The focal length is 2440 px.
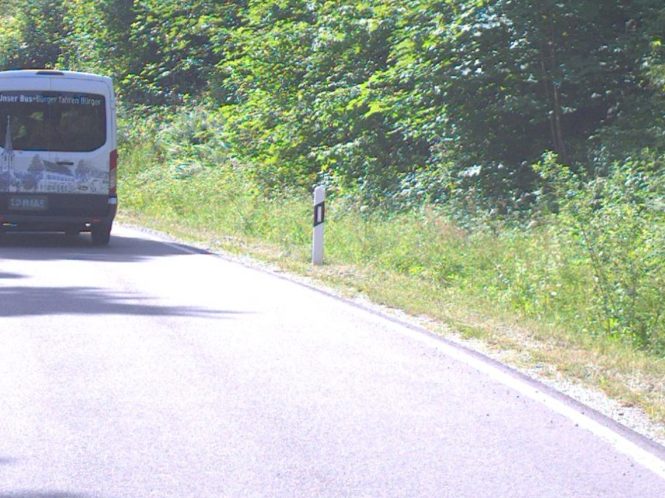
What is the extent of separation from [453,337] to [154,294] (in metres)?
5.57

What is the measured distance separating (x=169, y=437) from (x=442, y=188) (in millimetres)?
24699

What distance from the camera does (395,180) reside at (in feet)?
130

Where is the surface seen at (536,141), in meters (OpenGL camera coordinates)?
(2.83, 1.49, -33.94)

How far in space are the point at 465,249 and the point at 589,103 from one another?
17.2 ft

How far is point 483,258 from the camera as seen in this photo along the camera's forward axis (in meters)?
29.2

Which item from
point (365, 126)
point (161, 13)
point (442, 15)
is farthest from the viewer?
point (161, 13)

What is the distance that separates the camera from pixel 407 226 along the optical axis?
1342 inches

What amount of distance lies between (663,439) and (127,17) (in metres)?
52.0

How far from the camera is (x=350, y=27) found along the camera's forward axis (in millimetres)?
39022

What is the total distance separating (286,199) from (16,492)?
32.4 m

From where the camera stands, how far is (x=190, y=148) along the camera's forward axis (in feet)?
191

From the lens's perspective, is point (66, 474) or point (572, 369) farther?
point (572, 369)

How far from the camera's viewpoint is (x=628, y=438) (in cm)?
1283

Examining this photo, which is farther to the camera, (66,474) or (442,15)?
(442,15)

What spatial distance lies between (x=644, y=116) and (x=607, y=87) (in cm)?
228

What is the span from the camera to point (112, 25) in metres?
65.3

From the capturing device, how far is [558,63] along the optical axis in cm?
3505

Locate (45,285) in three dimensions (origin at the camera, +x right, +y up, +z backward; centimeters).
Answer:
(-297, -38, -2515)

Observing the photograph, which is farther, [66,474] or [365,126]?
[365,126]

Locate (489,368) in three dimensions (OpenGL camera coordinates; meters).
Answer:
(1.07, -0.81, -16.66)

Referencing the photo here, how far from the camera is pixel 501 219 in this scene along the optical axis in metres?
32.5

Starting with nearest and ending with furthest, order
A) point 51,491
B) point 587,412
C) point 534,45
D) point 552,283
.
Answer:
point 51,491
point 587,412
point 552,283
point 534,45
